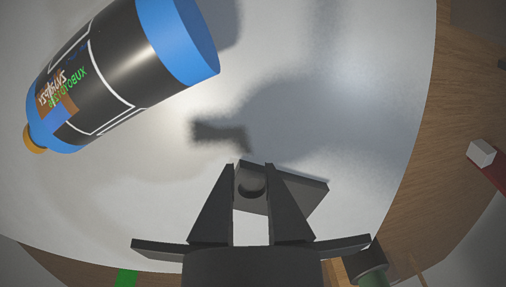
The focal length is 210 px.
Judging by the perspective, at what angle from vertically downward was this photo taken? 32°
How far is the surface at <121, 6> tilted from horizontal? 38°
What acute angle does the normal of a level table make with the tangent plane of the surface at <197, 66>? 47°
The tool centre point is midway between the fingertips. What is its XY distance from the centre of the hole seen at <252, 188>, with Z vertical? 3.9 centimetres
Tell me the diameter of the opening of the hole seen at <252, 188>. 2.4 centimetres
